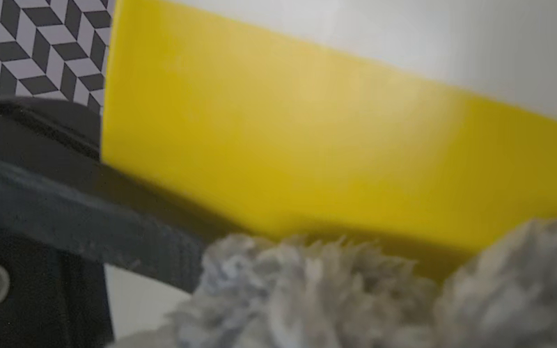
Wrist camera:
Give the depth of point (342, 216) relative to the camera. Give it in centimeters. 7cm
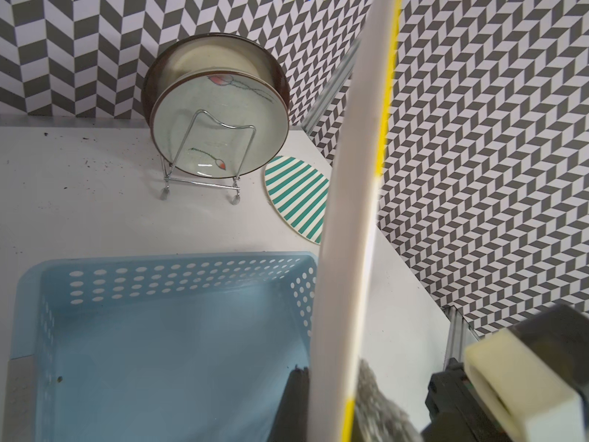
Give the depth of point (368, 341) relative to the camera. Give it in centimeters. 47cm
